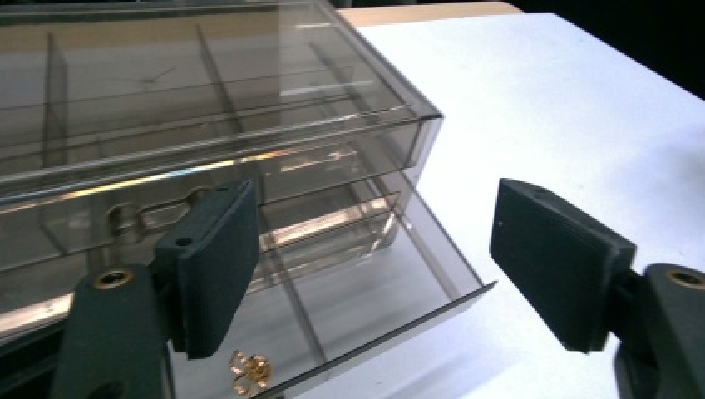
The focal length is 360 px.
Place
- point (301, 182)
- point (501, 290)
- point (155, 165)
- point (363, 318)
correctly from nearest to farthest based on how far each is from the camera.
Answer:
1. point (155, 165)
2. point (301, 182)
3. point (363, 318)
4. point (501, 290)

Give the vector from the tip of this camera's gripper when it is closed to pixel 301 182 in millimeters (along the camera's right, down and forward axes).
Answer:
(-32, -10, 44)

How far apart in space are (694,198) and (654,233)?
78 millimetres

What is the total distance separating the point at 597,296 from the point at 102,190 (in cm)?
14.0

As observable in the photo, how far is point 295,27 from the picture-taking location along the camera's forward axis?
0.765ft

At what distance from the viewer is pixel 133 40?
20.8cm

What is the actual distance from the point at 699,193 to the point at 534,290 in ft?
1.147

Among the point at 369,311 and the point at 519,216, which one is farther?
the point at 369,311

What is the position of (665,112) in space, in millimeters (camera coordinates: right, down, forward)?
(361, -101, 413)

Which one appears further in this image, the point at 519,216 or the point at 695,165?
the point at 695,165

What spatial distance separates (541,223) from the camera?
0.290 feet

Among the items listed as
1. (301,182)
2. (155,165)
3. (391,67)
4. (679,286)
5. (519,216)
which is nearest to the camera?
(679,286)

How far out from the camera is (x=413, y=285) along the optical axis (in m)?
0.220

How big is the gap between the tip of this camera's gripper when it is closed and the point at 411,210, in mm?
79

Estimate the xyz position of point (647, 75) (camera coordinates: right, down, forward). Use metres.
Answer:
(0.392, -0.165, 0.476)

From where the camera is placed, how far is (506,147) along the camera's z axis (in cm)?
32.3

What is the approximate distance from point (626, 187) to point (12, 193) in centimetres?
39.7

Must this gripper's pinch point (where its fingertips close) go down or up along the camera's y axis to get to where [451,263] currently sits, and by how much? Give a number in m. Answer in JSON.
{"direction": "down", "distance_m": 0.027}

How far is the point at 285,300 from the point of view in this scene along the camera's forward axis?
202mm

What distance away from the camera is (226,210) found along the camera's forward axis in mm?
85

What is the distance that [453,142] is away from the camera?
0.316 meters

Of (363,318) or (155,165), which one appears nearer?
(155,165)

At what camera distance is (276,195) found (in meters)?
0.155

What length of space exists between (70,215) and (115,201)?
0.045ft

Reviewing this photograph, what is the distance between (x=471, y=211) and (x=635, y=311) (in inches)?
7.83

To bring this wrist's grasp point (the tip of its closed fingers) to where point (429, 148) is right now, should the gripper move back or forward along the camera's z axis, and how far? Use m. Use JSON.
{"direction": "forward", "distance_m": 0.063}

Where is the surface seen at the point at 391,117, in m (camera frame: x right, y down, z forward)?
(0.017, -0.036, 0.156)
